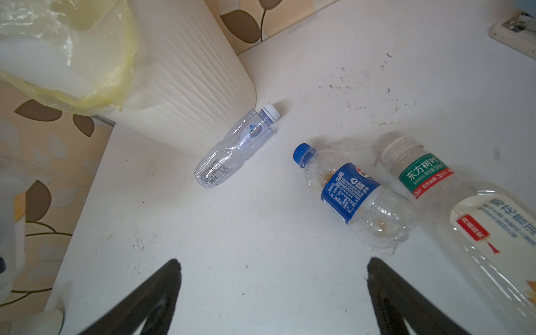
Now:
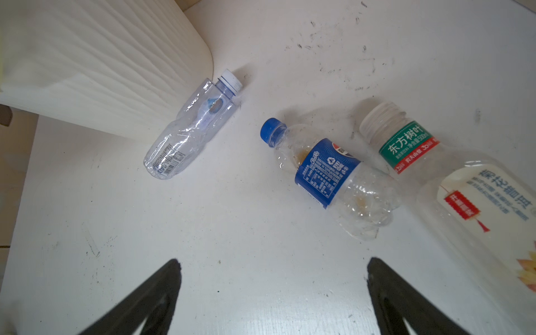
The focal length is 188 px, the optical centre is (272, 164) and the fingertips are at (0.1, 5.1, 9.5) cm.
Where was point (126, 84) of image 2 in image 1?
[193, 110]
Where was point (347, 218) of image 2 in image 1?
[367, 232]
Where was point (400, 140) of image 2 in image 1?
[417, 168]
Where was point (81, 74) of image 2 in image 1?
[167, 102]
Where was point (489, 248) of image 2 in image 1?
[499, 268]
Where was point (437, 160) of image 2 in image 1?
[451, 187]
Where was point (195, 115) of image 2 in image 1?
[238, 137]
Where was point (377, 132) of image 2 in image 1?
[396, 161]
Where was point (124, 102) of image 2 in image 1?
[190, 123]
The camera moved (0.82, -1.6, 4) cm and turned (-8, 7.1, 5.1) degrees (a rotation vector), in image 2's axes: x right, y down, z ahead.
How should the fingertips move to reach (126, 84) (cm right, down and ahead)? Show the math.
Same point in image 1: (193, 110)
Lens distortion: small, but non-square pixels can throw off triangulation
Estimated depth ≈ 22.3 cm
Right of the camera ≈ -17.4 cm
Down from the camera ≈ -8.8 cm
From the fingertips = (right, down, depth) − fingertips = (-17.4, -8.8, 22.3) − (0.1, 5.1, 9.5) = (-17.5, -13.9, 12.8) cm
Would the fingertips close on that exact spot? no
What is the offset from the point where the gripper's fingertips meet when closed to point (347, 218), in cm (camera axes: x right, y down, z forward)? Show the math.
Same point in image 1: (367, 232)
Lens distortion: small
Corrected for the turn = (367, 232) rotated by (8, -7.1, -5.1) degrees = (341, 194)
Parallax in y = 194 − 218 = -24 px
Pixels from centre = 194 − 164 = 30 px
Depth = (focal length × move down − pixels from centre × move ahead) ÷ parallax = (188 × (-1.6) − 30 × 4) ÷ (-24) = (-300.8 − 120) ÷ (-24) = -420.8 ÷ (-24) = 17.5 cm
Right of the camera ≈ 7.0 cm
Down from the camera ≈ 4.7 cm
From the fingertips = (right, down, depth) − fingertips = (7.0, 4.7, 17.5) − (0.1, 5.1, 9.5) = (6.9, -0.4, 8.0) cm
Would the fingertips close on that exact spot? no
